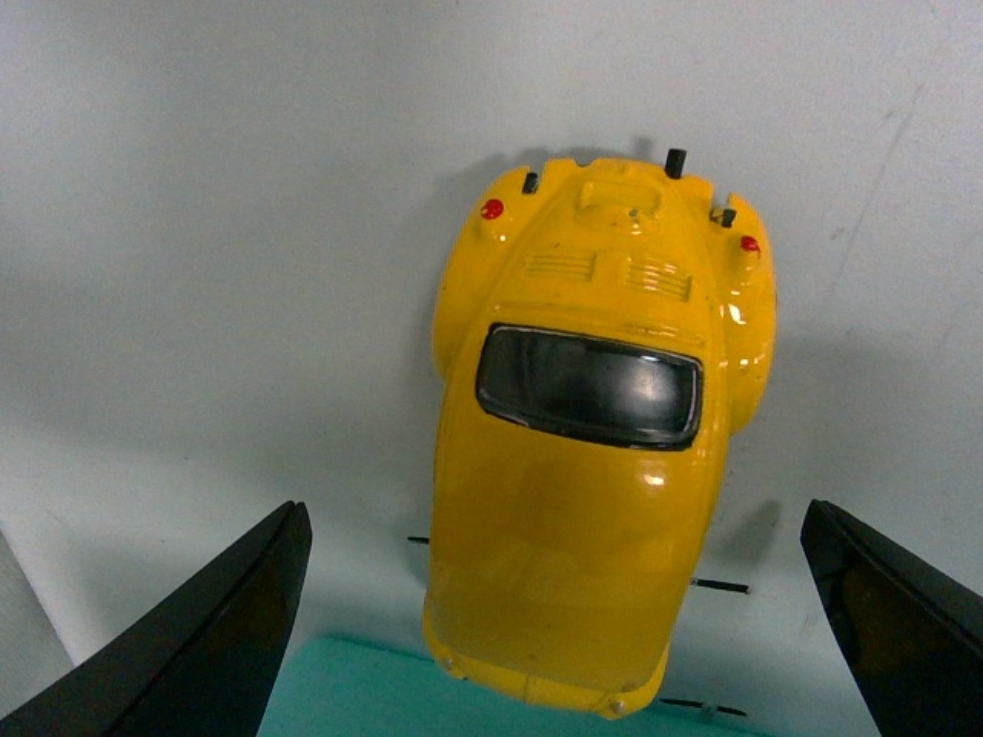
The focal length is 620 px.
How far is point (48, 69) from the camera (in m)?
0.107
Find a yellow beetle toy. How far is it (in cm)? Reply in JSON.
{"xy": [590, 459], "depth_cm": 7.5}
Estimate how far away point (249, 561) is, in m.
0.080
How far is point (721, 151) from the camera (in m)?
0.088
